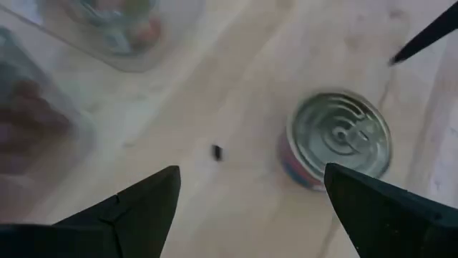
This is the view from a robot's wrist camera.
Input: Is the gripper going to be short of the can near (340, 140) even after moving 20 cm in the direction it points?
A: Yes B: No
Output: B
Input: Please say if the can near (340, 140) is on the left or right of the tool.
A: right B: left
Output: A
